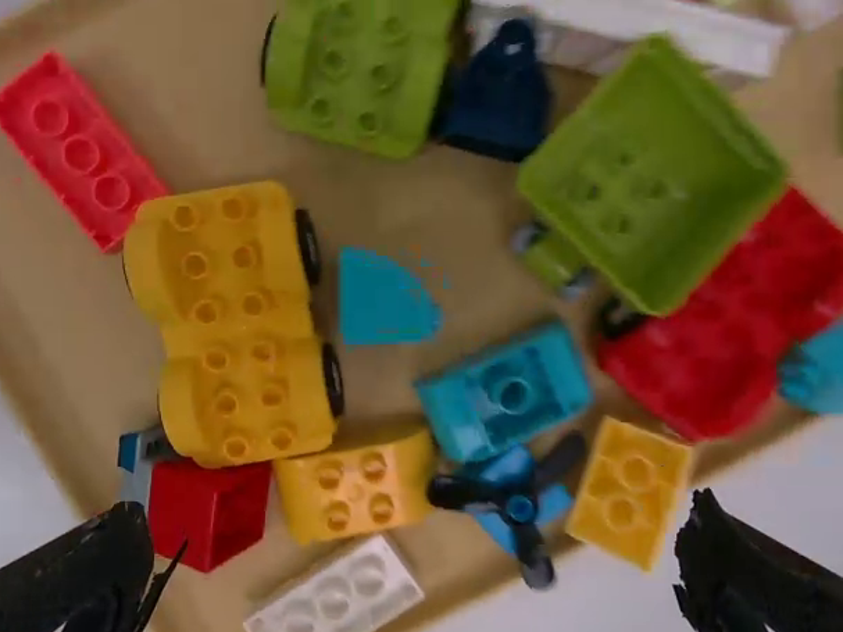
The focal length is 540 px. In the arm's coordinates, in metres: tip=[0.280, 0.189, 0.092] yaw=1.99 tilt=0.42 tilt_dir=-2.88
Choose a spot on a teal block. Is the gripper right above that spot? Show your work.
Teal block: at (506, 393)
Where the gripper would land: (391, 412)
Offset right in the image ≈ 0.042 m
Offset up in the image ≈ 0.010 m
Image right, in the arm's axes = (cos(yaw), sin(yaw)) = (cos(1.99), sin(1.99)) = (-0.407, 0.913)
Image up, in the arm's axes = (-sin(yaw), cos(yaw)) = (-0.913, -0.407)
Move = offset right * image right + offset up * image up = 0.042 * (-0.407, 0.913) + 0.010 * (-0.913, -0.407) = (-0.026, 0.034) m
Target = tip + move = (0.280, 0.189) + (-0.026, 0.034) = (0.254, 0.223) m
Length of the move = sqrt((-0.026)^2 + 0.034^2) = 0.043 m
Lined up (within 0.02 m)? 0.043 >= 0.02, so no
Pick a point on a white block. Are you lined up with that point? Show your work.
White block: at (336, 604)
Where the gripper would land: (391, 412)
Offset right in the image ≈ -0.022 m
Offset up in the image ≈ -0.077 m
Image right, in the arm's axes = (cos(yaw), sin(yaw)) = (cos(1.99), sin(1.99)) = (-0.407, 0.913)
Image up, in the arm's axes = (-sin(yaw), cos(yaw)) = (-0.913, -0.407)
Move = offset right * image right + offset up * image up = -0.022 * (-0.407, 0.913) + (-0.077) * (-0.913, -0.407) = (0.079, 0.011) m
Target = tip + move = (0.280, 0.189) + (0.079, 0.011) = (0.359, 0.200) m
Length of the move = sqrt(0.079^2 + 0.011^2) = 0.080 m
Lined up (within 0.02 m)? 0.080 >= 0.02, so no
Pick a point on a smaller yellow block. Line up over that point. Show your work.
Smaller yellow block: at (631, 495)
Where the gripper would land: (391, 412)
Offset right in the image ≈ 0.087 m
Offset up in the image ≈ -0.028 m
Image right, in the arm's axes = (cos(yaw), sin(yaw)) = (cos(1.99), sin(1.99)) = (-0.407, 0.913)
Image up, in the arm's axes = (-sin(yaw), cos(yaw)) = (-0.913, -0.407)
Move = offset right * image right + offset up * image up = 0.087 * (-0.407, 0.913) + (-0.028) * (-0.913, -0.407) = (-0.010, 0.091) m
Target = tip + move = (0.280, 0.189) + (-0.010, 0.091) = (0.270, 0.280) m
Length of the move = sqrt((-0.010)^2 + 0.091^2) = 0.092 m
Lined up to begin with (within 0.02 m)? 0.092 >= 0.02, so no
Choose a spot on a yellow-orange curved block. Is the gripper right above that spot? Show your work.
Yellow-orange curved block: at (356, 486)
Where the gripper would land: (391, 412)
Offset right in the image ≈ -0.013 m
Offset up in the image ≈ -0.025 m
Image right, in the arm's axes = (cos(yaw), sin(yaw)) = (cos(1.99), sin(1.99)) = (-0.407, 0.913)
Image up, in the arm's axes = (-sin(yaw), cos(yaw)) = (-0.913, -0.407)
Move = offset right * image right + offset up * image up = -0.013 * (-0.407, 0.913) + (-0.025) * (-0.913, -0.407) = (0.028, -0.002) m
Target = tip + move = (0.280, 0.189) + (0.028, -0.002) = (0.308, 0.187) m
Length of the move = sqrt(0.028^2 + (-0.002)^2) = 0.028 m
Lined up (within 0.02 m)? 0.028 >= 0.02, so no
